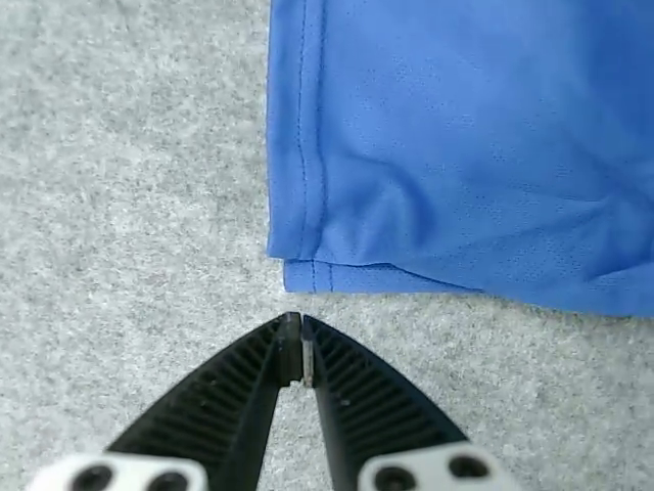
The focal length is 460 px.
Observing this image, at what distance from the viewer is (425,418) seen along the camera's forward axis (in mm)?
88

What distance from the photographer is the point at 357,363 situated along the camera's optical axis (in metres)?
0.108

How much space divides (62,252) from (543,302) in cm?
18.0

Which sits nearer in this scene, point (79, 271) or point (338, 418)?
point (338, 418)

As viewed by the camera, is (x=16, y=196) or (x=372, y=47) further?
(x=16, y=196)

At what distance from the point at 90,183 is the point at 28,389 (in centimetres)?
9.5

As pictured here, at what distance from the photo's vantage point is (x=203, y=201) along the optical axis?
0.561 feet

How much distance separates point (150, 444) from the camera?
0.266 ft

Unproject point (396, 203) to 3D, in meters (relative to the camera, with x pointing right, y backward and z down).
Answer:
(0.028, -0.160, -0.013)

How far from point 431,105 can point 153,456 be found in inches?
5.12

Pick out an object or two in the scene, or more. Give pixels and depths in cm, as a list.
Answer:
- blue shirt [460,153]: 15.9 cm

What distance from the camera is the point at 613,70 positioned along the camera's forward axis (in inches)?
5.87

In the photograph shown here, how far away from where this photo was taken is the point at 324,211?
6.40 inches

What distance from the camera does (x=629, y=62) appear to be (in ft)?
0.488

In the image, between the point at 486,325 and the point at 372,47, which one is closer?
the point at 372,47

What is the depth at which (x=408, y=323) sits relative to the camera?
0.178 m

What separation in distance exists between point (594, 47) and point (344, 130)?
0.083 metres

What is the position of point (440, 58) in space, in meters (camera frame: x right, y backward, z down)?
(0.041, -0.152, -0.059)
